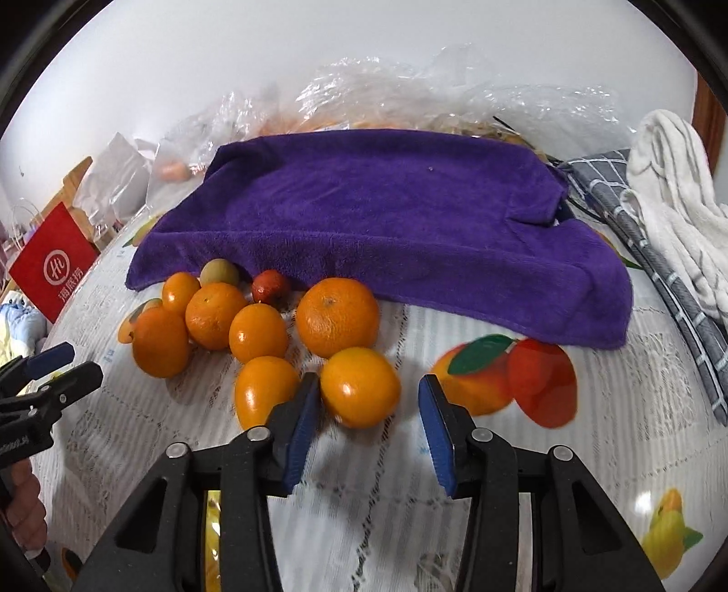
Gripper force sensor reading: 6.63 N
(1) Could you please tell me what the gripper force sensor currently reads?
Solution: The gripper force sensor reads 6.63 N.
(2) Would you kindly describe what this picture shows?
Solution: A black gripper with blue-tipped jaws reaches over a table with a fruit-patterned covering, where several orange fruits and a couple of smaller round ones sit in front of a purple cloth.
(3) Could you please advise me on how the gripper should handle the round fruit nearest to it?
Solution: Please close the jaws gently around its sides and lift it slowly, so that it isn't squashed and doesn't roll away.
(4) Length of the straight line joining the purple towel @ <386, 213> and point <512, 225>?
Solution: 99 millimetres.
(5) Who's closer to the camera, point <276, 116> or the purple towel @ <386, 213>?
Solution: The purple towel @ <386, 213>.
